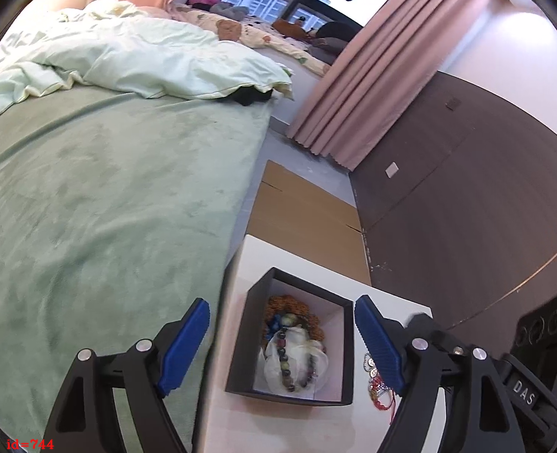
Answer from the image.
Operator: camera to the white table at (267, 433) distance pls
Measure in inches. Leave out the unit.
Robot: 6.0
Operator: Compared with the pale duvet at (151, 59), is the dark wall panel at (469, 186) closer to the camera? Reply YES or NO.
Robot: NO.
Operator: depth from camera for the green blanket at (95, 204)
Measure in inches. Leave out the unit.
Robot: 8.2
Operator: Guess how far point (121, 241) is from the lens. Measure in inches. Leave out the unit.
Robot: 8.1
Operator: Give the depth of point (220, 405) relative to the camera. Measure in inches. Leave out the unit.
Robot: 6.1
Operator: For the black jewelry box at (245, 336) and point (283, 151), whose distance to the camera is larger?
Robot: point (283, 151)
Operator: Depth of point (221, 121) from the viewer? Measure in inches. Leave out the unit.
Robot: 18.7
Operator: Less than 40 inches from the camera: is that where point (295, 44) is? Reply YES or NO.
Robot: NO.
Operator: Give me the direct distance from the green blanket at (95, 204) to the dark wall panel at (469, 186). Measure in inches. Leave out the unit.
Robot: 46.4
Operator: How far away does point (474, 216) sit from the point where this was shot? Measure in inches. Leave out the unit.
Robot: 26.5
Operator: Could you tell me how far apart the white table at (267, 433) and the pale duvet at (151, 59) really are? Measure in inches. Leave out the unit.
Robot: 26.9
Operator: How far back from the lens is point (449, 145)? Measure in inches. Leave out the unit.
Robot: 35.4
